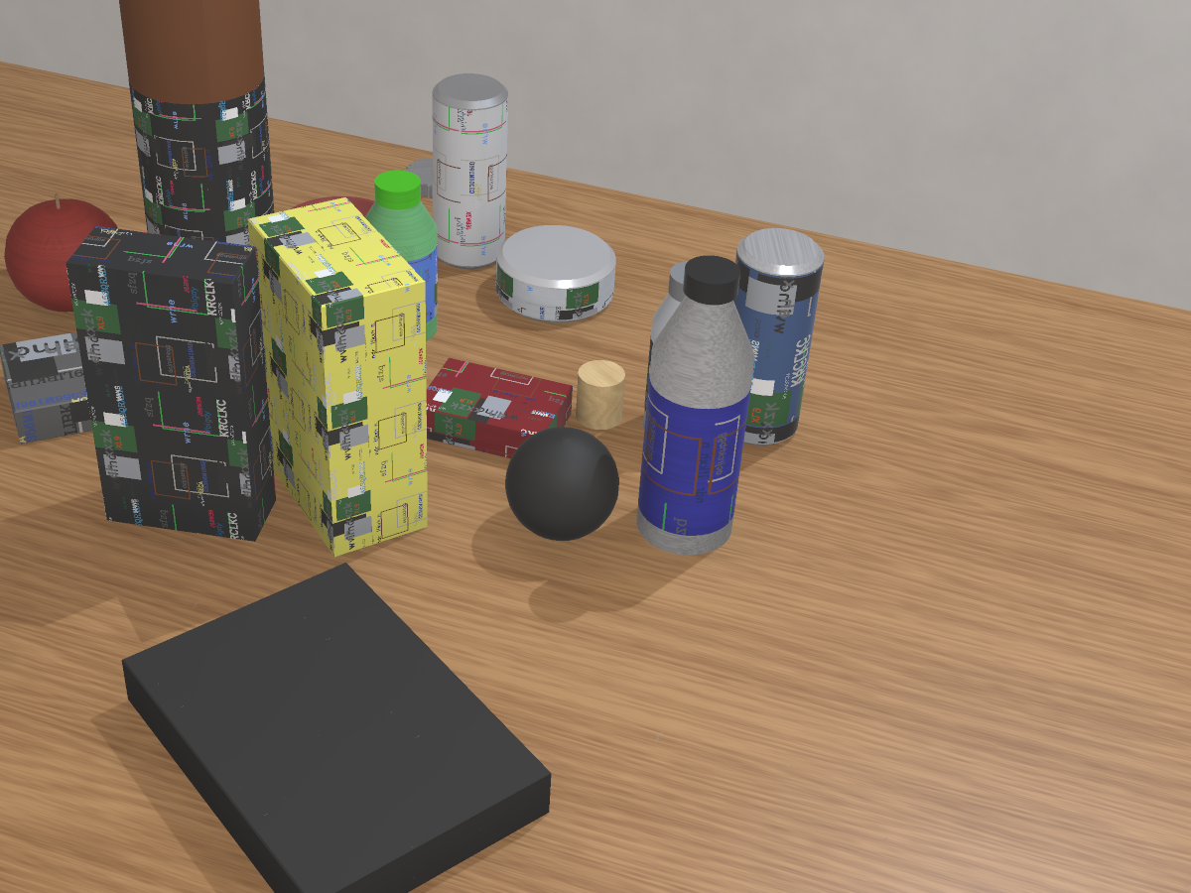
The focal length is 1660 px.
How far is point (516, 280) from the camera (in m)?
1.16
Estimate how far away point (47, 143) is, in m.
1.34
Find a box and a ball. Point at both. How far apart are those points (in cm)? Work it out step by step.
Box: at (343, 372), depth ≈ 88.6 cm
Ball: at (562, 483), depth ≈ 93.7 cm
Gap across the image ≈ 13.0 cm
Depth gap = 93.7 − 88.6 = 5.1 cm
Distance = √(gap across the image² + depth gap²) = √(13.0² + 5.1²) = 14.0 cm
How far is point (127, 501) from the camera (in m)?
0.96
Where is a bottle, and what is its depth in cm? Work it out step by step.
Position in the image: (696, 415)
Edge pixels: (647, 398), (748, 411)
Size in the image = √((748 − 647)² + (411 − 398)²) = 102 px
Real size ≈ 5.7 cm
Depth = focal length × real size / size in the image = 1660 × 5.7 / 102 = 92.8 cm
